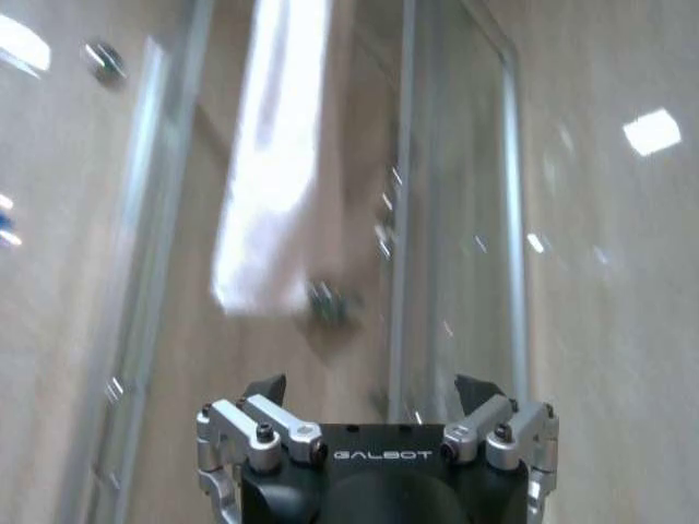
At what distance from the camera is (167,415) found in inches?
41.02

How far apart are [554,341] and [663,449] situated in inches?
9.68

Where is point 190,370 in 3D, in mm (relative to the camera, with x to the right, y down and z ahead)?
(-519, 241, 1123)

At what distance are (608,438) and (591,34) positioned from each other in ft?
2.502

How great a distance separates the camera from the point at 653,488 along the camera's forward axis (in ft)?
2.278

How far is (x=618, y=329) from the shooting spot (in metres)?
0.781

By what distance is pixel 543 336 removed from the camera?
2.903 ft

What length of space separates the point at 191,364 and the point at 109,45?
78.5cm

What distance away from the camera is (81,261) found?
0.985 m

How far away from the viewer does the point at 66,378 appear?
93.2 cm

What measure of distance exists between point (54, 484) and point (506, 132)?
1.376 meters

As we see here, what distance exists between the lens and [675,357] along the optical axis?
0.706m

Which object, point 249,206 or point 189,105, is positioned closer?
point 249,206

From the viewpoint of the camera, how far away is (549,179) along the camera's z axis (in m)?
0.929

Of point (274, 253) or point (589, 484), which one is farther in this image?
point (589, 484)

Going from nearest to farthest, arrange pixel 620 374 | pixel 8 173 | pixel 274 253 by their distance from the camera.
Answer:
pixel 274 253, pixel 620 374, pixel 8 173

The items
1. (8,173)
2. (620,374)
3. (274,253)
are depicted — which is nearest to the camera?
(274,253)

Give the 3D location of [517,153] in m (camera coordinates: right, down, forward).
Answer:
(0.449, -0.240, 0.978)

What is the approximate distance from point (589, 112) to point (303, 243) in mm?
812

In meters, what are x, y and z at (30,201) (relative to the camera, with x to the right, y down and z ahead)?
(-0.859, -0.135, 0.935)

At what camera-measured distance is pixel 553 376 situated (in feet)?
2.805

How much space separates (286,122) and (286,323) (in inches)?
34.59

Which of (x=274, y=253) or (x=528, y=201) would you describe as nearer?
(x=274, y=253)
